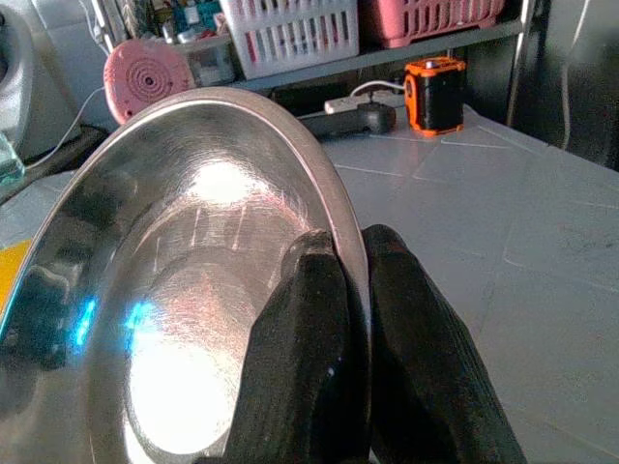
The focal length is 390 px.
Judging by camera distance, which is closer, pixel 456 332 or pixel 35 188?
pixel 456 332

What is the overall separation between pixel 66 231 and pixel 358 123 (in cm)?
43.7

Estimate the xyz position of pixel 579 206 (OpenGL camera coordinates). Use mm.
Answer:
(210, 16, -302)

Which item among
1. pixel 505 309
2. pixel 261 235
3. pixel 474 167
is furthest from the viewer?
pixel 474 167

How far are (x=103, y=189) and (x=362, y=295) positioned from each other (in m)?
0.13

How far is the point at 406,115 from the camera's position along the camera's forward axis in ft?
1.92

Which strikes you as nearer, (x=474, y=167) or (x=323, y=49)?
(x=474, y=167)

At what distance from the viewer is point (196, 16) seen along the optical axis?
2.639ft

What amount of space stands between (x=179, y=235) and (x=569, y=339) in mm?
196

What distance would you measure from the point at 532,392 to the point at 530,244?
0.13 meters

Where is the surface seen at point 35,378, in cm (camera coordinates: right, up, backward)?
(-11.0, -6.1, -15.5)

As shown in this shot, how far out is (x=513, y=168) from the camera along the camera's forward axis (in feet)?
1.25

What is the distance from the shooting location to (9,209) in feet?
1.87

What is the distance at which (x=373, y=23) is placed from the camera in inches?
27.16

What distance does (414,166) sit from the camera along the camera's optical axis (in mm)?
430

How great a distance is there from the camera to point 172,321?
0.496 ft

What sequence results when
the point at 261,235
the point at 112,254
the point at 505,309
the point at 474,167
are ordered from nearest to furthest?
the point at 261,235, the point at 112,254, the point at 505,309, the point at 474,167

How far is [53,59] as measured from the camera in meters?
0.88

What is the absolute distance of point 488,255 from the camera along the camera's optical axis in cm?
26.9

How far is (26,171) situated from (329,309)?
2.844 feet

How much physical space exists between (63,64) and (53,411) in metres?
0.99

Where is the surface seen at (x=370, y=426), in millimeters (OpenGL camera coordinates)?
(10, -34, -67)

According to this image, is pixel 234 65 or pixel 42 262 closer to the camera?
pixel 42 262
